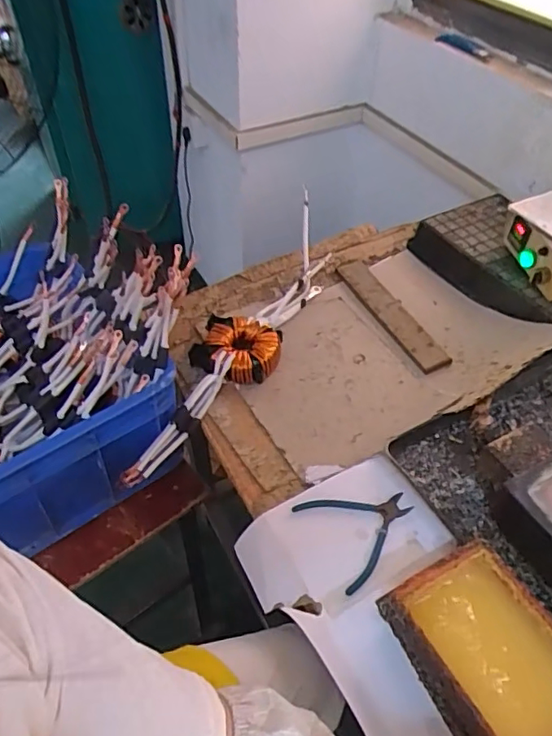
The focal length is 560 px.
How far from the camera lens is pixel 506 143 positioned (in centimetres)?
125.6

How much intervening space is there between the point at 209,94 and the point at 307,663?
5.180ft

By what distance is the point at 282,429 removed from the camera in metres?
0.830

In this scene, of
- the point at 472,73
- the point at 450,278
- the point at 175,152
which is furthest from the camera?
the point at 175,152

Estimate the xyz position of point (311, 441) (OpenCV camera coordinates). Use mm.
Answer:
(52, 108, 810)

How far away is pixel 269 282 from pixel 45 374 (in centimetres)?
43.0

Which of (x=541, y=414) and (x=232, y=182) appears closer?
(x=541, y=414)

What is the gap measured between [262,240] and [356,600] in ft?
4.142

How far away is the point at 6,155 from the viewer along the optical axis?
1478mm

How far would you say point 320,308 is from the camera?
39.74 inches

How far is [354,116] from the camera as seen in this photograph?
5.028 feet

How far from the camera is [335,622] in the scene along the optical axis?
1.979 feet

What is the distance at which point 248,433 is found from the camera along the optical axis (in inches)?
32.33

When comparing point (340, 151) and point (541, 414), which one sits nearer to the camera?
point (541, 414)

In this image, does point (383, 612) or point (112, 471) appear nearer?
point (383, 612)

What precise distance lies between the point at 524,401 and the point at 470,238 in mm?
380

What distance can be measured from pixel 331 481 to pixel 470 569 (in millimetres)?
206

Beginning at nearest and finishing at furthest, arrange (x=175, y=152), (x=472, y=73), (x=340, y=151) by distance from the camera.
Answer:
(x=472, y=73)
(x=340, y=151)
(x=175, y=152)

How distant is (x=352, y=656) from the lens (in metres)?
0.578

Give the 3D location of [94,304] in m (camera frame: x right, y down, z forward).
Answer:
(-0.282, -0.099, 0.876)

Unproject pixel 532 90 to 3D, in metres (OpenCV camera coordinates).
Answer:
(0.518, -0.558, 1.144)

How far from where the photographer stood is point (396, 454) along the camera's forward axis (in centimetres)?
75.9

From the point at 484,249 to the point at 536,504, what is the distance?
57.4 cm
